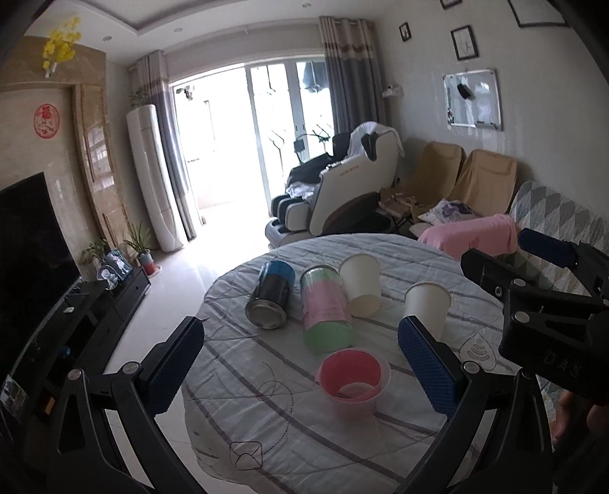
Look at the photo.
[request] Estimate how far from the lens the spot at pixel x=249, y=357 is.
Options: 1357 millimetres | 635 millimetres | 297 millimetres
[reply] 297 millimetres
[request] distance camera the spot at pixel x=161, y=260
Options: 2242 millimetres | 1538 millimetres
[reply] 2242 millimetres
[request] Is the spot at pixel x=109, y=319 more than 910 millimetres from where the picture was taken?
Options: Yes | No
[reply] Yes
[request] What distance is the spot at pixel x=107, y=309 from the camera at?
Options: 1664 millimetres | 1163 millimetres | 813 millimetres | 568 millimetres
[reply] 1163 millimetres
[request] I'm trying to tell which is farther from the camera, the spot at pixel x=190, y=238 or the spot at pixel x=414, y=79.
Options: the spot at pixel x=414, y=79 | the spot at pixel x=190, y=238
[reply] the spot at pixel x=190, y=238
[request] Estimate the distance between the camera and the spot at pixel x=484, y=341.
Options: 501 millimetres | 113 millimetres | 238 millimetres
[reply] 238 millimetres
